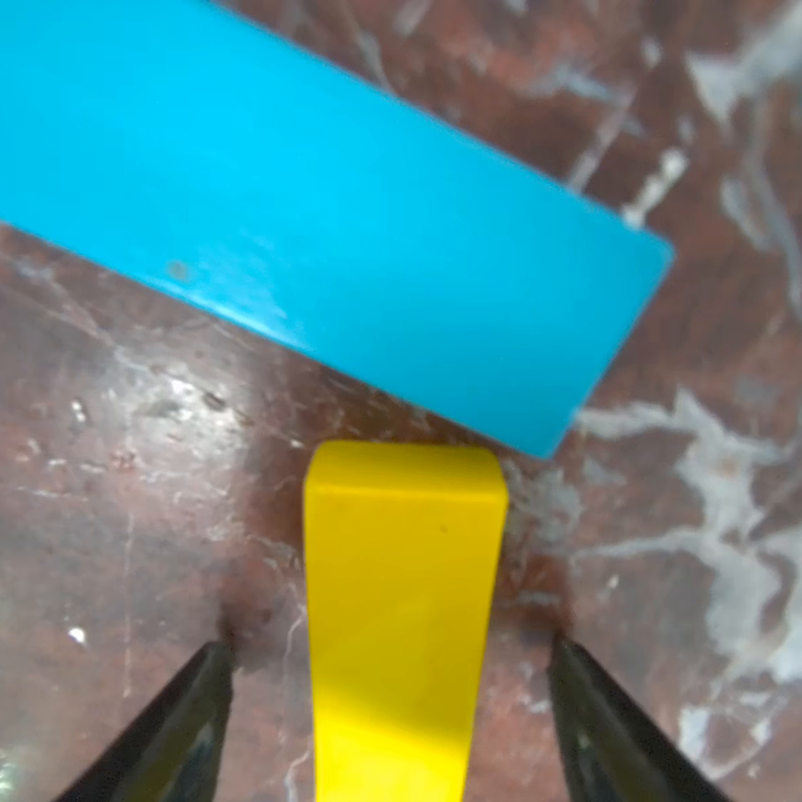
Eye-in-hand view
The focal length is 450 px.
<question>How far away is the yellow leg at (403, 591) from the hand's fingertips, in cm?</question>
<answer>3.3</answer>
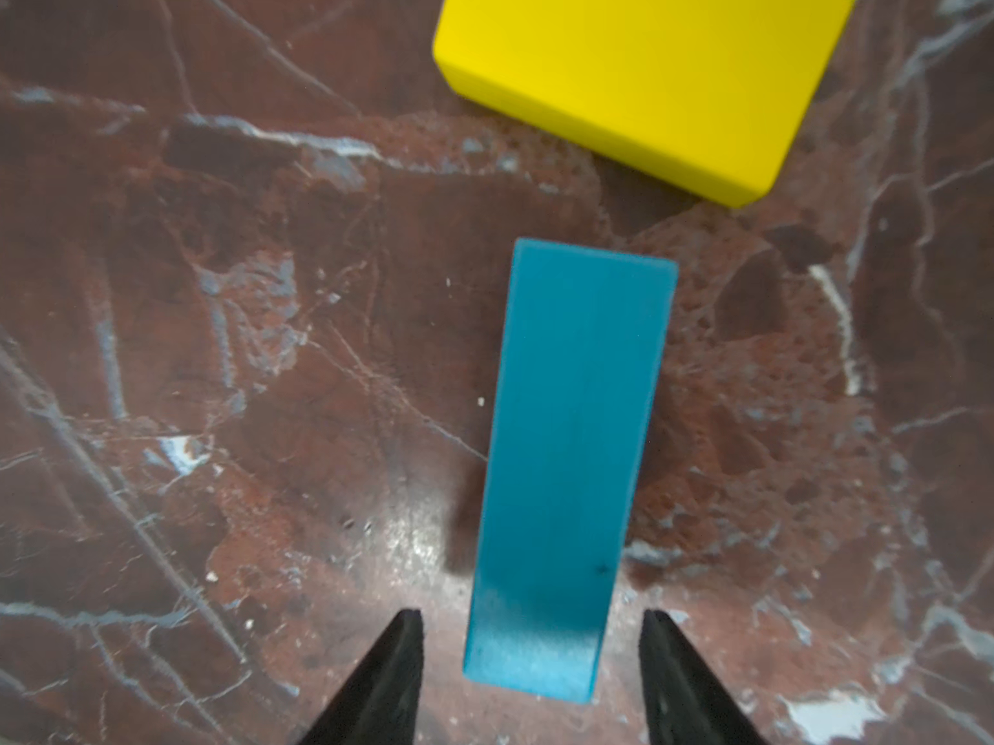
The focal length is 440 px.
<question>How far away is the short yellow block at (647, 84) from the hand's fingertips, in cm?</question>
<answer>9.9</answer>
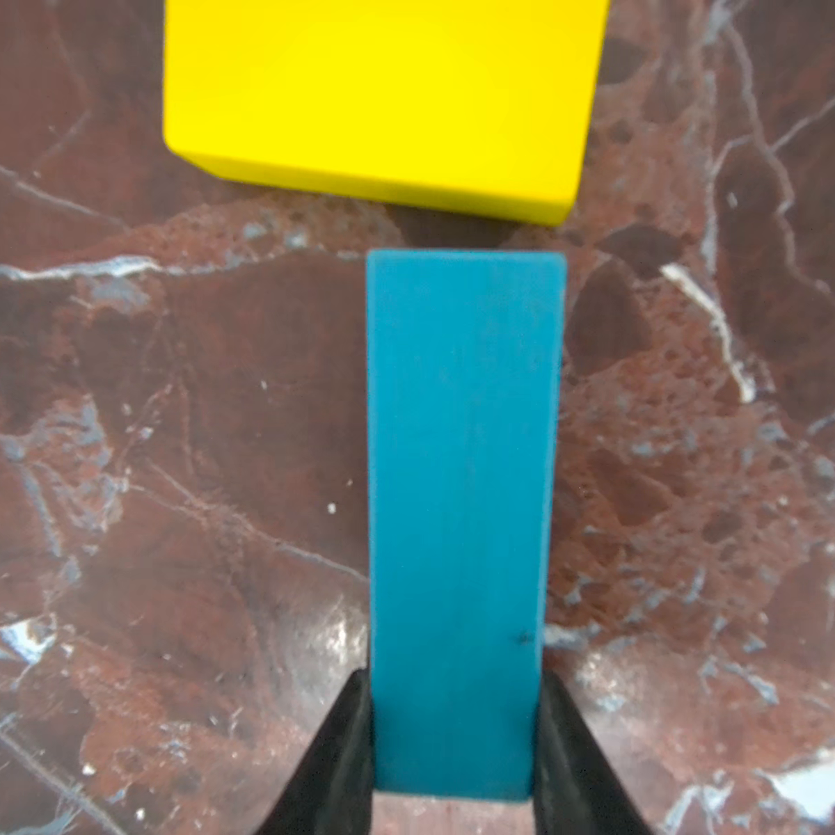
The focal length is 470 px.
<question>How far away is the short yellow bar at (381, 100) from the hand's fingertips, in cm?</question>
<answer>9.7</answer>
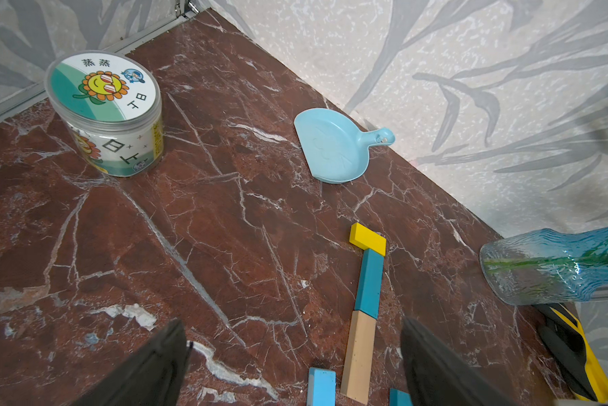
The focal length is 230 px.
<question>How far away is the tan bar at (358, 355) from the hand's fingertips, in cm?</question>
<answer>24.1</answer>
